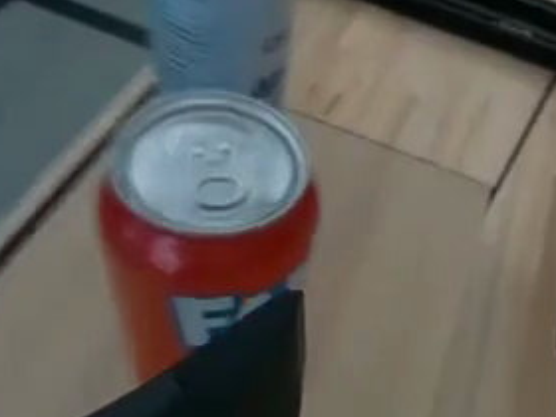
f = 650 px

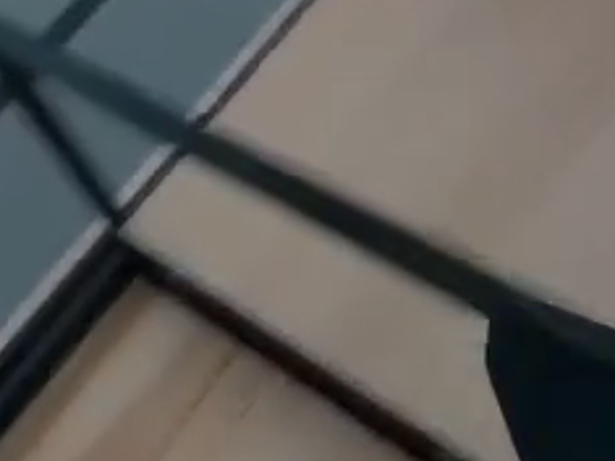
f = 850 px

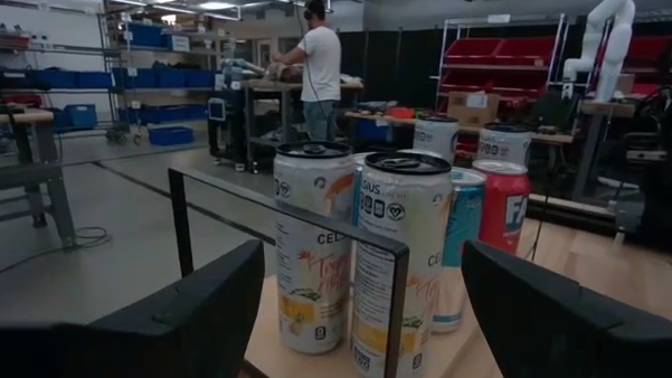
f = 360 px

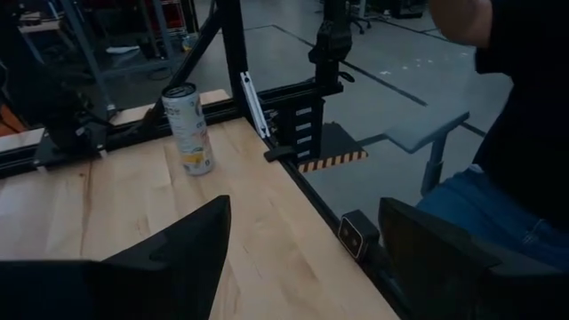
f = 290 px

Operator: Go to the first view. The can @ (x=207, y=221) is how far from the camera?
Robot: From where the picture was taken, the can @ (x=207, y=221) is about 6.9 inches away.
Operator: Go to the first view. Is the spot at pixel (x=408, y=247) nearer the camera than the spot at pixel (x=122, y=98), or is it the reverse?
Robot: Of the spot at pixel (x=408, y=247) and the spot at pixel (x=122, y=98), nearest the camera position is the spot at pixel (x=408, y=247).
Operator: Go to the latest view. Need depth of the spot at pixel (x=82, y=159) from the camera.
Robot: The z-distance from the camera to the spot at pixel (x=82, y=159) is 22.8 inches.
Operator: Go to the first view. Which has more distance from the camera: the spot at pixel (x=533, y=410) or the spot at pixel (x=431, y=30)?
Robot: Comparing the spot at pixel (x=431, y=30) with the spot at pixel (x=533, y=410), the object at greater depth is the spot at pixel (x=431, y=30).
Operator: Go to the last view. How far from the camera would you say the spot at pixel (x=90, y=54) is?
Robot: The depth of the spot at pixel (x=90, y=54) is 85.1 inches.
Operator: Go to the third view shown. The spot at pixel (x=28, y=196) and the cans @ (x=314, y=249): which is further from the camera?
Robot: Of the spot at pixel (x=28, y=196) and the cans @ (x=314, y=249), the camera is farther from the spot at pixel (x=28, y=196).
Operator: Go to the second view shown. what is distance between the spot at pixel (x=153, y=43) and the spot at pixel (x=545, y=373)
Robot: The spot at pixel (x=153, y=43) and the spot at pixel (x=545, y=373) sit about 64.3 inches from each other.
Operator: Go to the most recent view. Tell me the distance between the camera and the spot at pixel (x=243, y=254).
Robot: Seen from the camera, the spot at pixel (x=243, y=254) lies at a depth of 15.5 inches.
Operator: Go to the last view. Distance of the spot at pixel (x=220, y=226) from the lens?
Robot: The photo places the spot at pixel (x=220, y=226) at a depth of 3.5 inches.
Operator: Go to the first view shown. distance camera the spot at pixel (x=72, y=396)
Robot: The depth of the spot at pixel (x=72, y=396) is 10.4 inches.
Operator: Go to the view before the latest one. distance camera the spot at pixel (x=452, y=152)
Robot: The distance from the camera to the spot at pixel (x=452, y=152) is 18.8 inches.
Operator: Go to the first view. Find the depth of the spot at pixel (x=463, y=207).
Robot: The spot at pixel (x=463, y=207) sits 13.5 inches from the camera.
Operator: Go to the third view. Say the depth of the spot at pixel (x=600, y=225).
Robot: The camera is separated from the spot at pixel (x=600, y=225) by 25.6 inches.
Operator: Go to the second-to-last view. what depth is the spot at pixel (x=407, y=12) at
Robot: From the lens, the spot at pixel (x=407, y=12) is about 178.8 inches away.
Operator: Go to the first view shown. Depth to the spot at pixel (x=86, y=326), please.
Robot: Measured from the camera, the spot at pixel (x=86, y=326) is 11.2 inches away.
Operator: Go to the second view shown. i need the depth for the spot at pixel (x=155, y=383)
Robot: The distance from the camera to the spot at pixel (x=155, y=383) is 14.6 inches.
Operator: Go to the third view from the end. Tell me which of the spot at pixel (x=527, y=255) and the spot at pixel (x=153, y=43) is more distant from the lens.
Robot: Of the spot at pixel (x=527, y=255) and the spot at pixel (x=153, y=43), the one farther from the camera is the spot at pixel (x=153, y=43).
